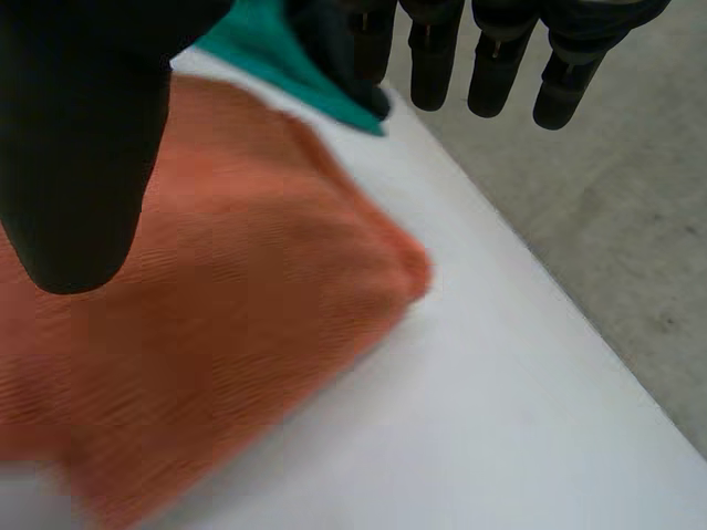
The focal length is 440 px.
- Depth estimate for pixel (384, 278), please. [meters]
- 0.236m
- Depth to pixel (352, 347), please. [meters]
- 0.203m
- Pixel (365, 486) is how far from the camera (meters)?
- 0.200m
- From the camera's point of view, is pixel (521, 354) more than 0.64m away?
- no
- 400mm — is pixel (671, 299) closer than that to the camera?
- no
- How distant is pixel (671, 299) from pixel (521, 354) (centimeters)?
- 30.6cm
